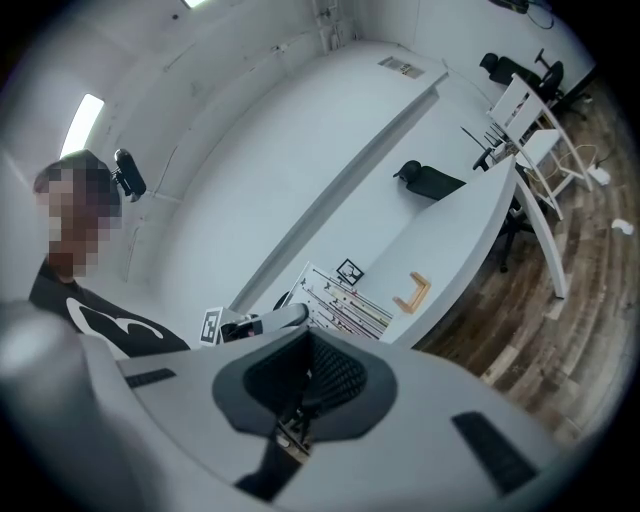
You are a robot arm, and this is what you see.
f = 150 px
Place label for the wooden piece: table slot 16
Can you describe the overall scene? A fisheye view shows a white-walled room with a long white table, several chairs and a plank-patterned floor. A person in a black top with a white design is on the left, with their face pixelated. A striped mat and black-and-white square patterns are near the middle, and parts of the gripper fill the bottom of the view.
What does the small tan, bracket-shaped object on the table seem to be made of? It seems to be made of wood.
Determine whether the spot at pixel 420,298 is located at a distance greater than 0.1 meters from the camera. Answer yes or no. yes
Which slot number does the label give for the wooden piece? Slot 16
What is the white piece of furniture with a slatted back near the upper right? A white chair
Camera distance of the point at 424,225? about 0.76 meters
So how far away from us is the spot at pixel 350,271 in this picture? about 1.26 meters
